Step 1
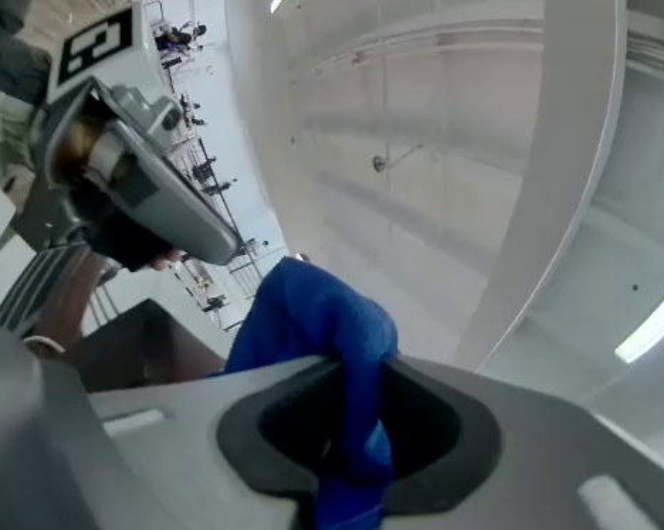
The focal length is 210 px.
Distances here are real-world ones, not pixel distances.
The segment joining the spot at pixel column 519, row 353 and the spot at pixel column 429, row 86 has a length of 11.1 ft.
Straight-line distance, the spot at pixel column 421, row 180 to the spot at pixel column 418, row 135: 1.8 ft.
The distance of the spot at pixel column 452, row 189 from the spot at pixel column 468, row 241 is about 2.1 ft.
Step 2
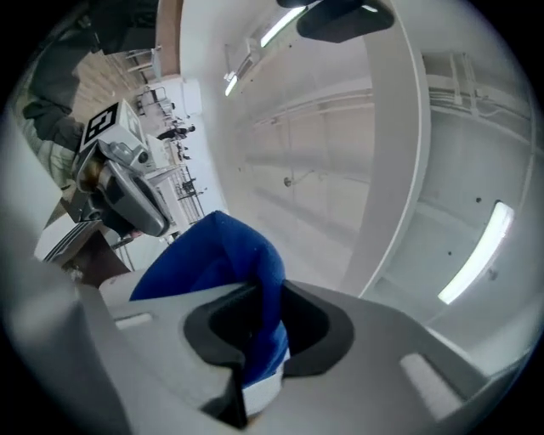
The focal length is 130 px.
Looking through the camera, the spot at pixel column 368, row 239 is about 2.3 ft away.
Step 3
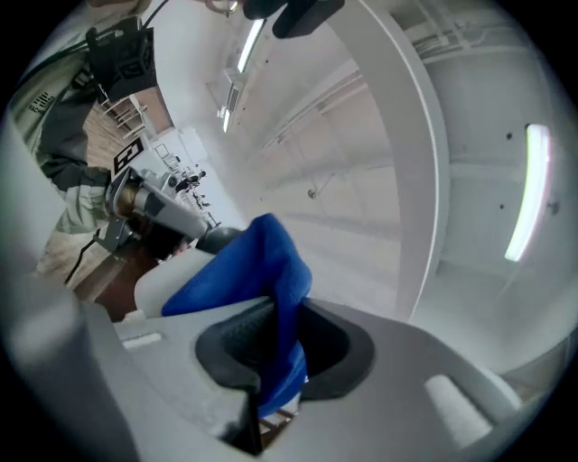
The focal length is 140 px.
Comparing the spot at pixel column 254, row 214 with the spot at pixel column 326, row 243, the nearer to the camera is the spot at pixel column 326, row 243.
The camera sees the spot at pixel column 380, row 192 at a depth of 6.2 ft.
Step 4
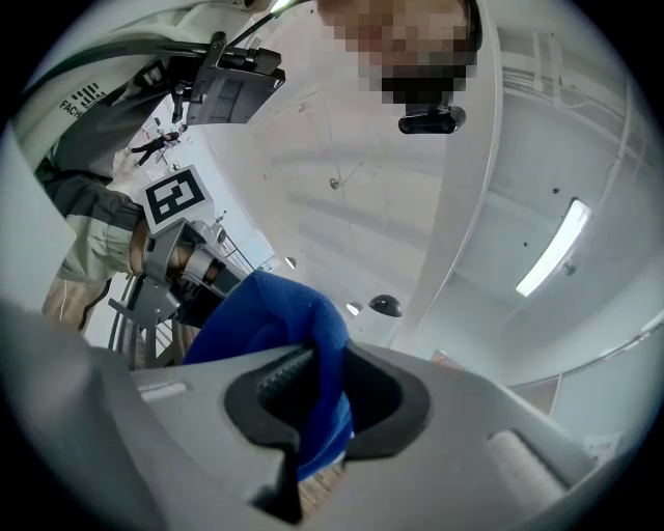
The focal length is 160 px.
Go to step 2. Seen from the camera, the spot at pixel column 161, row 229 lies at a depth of 0.4 ft.
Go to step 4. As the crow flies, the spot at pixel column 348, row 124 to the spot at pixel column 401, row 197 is 4.6 ft.
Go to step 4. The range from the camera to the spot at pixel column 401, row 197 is 7.2 ft.
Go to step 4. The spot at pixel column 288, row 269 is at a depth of 19.9 ft.
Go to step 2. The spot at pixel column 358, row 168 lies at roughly 5.7 ft from the camera.
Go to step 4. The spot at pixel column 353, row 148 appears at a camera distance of 7.0 ft.
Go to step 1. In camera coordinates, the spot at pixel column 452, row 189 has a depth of 6.7 ft.
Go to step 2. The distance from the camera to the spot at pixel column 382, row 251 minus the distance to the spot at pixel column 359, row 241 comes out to -0.4 ft.
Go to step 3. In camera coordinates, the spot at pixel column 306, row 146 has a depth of 8.1 ft.
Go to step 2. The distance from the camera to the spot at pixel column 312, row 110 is 6.2 ft.
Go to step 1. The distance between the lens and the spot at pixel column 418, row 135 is 6.9 ft.
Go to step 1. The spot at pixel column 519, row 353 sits 6.6 ft from the camera.
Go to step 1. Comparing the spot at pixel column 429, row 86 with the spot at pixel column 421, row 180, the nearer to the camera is the spot at pixel column 429, row 86.
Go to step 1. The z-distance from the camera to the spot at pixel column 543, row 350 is 6.1 ft.
